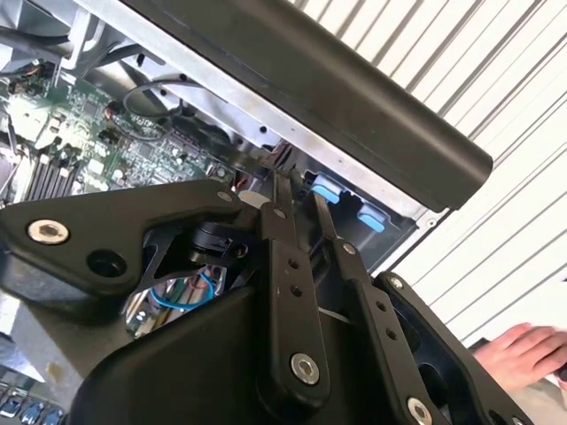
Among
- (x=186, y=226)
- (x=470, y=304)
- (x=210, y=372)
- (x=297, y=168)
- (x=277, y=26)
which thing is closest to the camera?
(x=210, y=372)

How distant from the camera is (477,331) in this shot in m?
0.447

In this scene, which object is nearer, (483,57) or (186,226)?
(186,226)

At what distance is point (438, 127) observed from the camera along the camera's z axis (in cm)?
16.7

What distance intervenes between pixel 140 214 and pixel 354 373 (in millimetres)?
64

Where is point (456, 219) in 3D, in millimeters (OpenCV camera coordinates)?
(182, 9, 365)

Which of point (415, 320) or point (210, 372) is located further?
point (415, 320)

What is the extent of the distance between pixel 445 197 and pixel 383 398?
0.132 metres

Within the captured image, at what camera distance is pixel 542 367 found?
56.1cm

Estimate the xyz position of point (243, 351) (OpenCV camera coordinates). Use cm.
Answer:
(-0.8, 2.9, 7.3)

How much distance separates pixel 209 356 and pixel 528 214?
39.2 cm

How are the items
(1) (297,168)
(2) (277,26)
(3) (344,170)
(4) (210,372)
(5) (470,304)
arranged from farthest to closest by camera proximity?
1. (5) (470,304)
2. (1) (297,168)
3. (3) (344,170)
4. (2) (277,26)
5. (4) (210,372)

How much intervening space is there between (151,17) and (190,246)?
0.339 feet

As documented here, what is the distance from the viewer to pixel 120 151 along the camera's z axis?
0.340 m

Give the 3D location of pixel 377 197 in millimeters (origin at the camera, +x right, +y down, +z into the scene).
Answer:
(49, -7, 182)

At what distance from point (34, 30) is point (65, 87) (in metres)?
0.098

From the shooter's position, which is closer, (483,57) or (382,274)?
(382,274)

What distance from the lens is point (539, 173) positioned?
0.334 meters

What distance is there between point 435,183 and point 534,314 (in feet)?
1.759

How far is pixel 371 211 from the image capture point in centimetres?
19.9

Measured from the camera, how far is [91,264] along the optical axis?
0.070m

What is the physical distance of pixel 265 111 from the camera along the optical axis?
164mm

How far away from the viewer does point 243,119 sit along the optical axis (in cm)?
23.8
